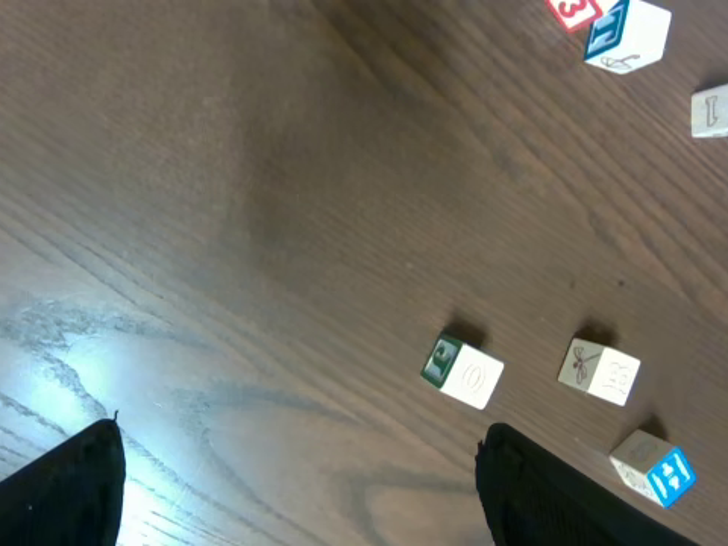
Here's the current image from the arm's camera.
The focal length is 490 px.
the blue block at column 671, row 476 left or right of hand	Right
forward reach from fingertips to the blue block at column 671, row 476	15.3 centimeters
